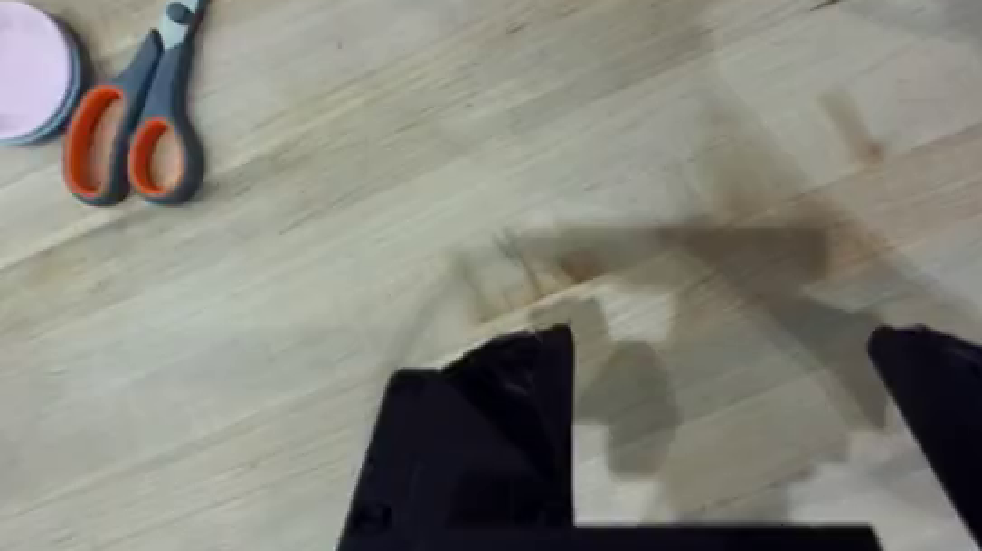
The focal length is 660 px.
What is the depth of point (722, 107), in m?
0.36
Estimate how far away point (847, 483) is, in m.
0.35
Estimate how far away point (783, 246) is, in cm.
35.6
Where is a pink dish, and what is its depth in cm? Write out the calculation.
Position in the image: (33, 74)
Edge pixels: (47, 13), (47, 138)
Span in the image = 138 - 13 = 125 px
Real span ≈ 7.0 cm
Distance = focal length * real span / span in the image = 660 * 7.0 / 125 = 37.0 cm
